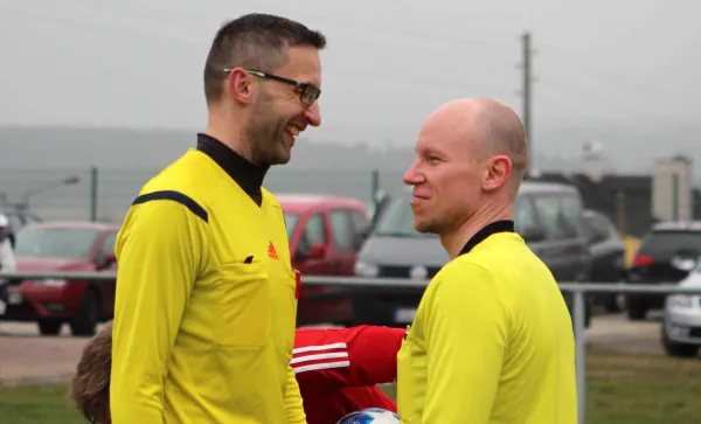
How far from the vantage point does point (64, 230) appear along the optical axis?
65.4 feet

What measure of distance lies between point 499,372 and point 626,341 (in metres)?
7.44

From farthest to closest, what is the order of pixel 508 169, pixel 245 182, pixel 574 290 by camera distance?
pixel 574 290
pixel 245 182
pixel 508 169

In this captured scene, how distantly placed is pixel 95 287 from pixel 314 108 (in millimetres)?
6833

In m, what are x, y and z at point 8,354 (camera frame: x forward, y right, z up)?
(8.65, -2.00, -0.83)

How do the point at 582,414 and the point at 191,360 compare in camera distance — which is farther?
the point at 582,414

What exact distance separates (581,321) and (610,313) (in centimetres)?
134

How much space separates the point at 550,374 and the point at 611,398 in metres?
6.15

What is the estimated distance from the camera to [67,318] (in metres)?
10.1

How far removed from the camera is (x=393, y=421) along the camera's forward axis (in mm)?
3617

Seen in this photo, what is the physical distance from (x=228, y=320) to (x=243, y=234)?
0.20 meters

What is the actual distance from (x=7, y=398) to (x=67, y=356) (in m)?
0.47

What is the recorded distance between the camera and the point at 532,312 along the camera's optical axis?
2.77 meters

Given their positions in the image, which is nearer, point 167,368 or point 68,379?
point 167,368

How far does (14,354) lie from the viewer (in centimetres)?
872

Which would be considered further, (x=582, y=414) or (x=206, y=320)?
(x=582, y=414)

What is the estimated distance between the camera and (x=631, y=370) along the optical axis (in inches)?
366

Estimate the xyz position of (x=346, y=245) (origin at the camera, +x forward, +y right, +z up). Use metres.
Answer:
(18.23, -0.05, -0.42)

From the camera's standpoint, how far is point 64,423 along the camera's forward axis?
836cm

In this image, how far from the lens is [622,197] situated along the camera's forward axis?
4144cm

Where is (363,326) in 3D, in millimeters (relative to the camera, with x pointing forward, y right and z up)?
(3781, 34, -292)

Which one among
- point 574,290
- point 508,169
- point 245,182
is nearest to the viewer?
point 508,169

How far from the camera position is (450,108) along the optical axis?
289 cm
